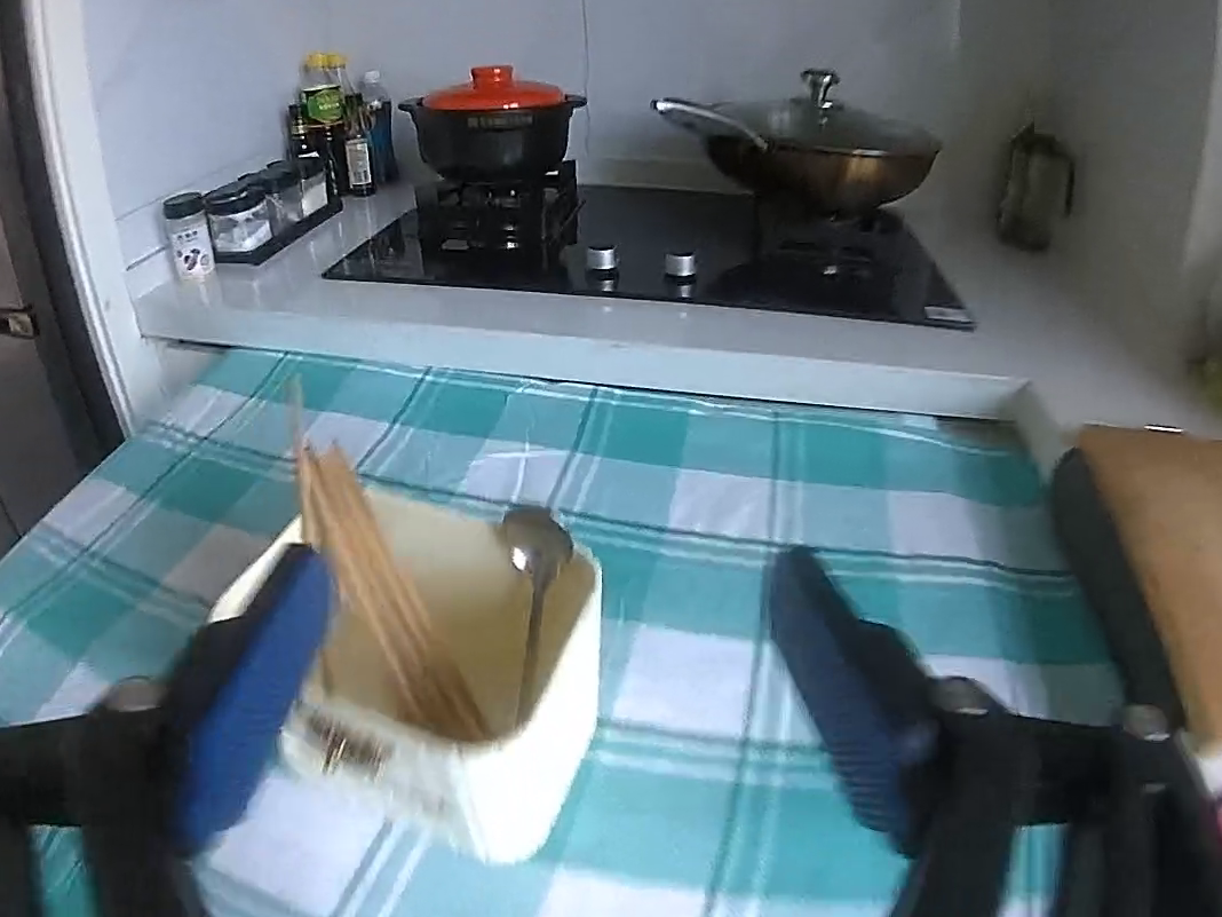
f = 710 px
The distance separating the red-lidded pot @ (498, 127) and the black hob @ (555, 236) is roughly 16.5 centimeters.
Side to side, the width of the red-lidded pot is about 20.5 centimeters.
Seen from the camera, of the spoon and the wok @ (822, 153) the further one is the wok.
